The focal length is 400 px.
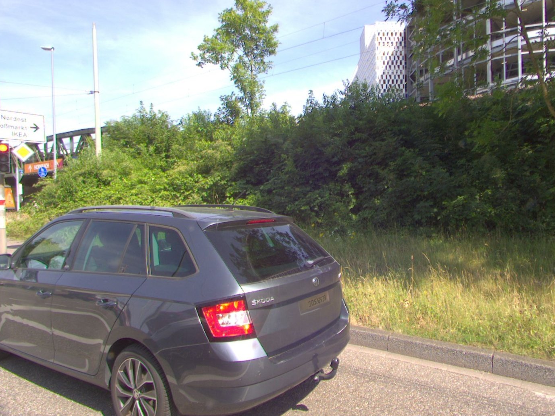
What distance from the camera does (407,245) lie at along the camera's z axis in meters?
8.47

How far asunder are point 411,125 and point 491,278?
8658mm

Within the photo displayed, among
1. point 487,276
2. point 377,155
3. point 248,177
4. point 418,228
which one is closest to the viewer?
point 487,276

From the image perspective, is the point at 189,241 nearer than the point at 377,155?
Yes

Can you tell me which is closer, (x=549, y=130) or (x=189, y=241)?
(x=189, y=241)

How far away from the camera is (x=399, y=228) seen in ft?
32.6

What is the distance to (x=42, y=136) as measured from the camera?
503 inches

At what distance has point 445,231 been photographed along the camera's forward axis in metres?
9.69

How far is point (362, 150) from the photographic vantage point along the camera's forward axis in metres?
12.4

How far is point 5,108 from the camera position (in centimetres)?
1222

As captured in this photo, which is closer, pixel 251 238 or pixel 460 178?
pixel 251 238

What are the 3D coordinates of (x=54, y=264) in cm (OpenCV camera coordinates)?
(-182, 45, 345)

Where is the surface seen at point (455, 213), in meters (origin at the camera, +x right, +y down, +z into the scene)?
(4.33, 0.13, 9.27)

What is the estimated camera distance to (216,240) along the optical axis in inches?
103

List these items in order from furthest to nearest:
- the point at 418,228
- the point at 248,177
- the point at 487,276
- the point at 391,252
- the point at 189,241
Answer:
1. the point at 248,177
2. the point at 418,228
3. the point at 391,252
4. the point at 487,276
5. the point at 189,241

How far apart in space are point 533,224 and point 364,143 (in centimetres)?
581

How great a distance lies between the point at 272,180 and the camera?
1117cm

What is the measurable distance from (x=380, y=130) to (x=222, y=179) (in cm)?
538

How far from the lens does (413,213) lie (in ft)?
33.2

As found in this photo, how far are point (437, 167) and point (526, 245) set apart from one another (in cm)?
300

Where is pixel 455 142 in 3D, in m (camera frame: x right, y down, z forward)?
(5.39, -1.90, 11.50)

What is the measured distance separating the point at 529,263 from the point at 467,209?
8.67ft

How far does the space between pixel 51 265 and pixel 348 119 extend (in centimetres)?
1169
